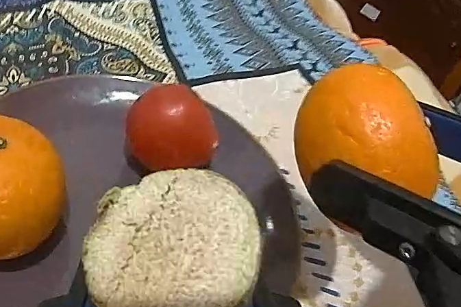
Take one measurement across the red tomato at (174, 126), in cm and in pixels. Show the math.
Real span ≈ 4.7 cm
Endpoints: (124, 132), (213, 122)
Apparent span = sqrt((213 - 124)^2 + (132 - 122)^2) = 90 px
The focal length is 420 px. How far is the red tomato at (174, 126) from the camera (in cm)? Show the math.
Depth = focal length * real span / apparent span = 420 * 4.7 / 90 = 21.9 cm
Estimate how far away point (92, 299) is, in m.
0.096
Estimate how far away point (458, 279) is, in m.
0.079
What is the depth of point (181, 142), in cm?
21.5
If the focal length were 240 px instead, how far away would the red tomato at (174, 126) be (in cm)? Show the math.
Depth = focal length * real span / apparent span = 240 * 4.7 / 90 = 12.5 cm
